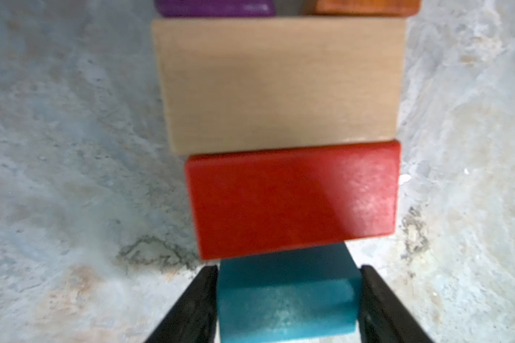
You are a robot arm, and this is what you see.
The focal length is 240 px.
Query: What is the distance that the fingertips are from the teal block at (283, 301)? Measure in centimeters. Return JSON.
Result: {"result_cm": 1.9}
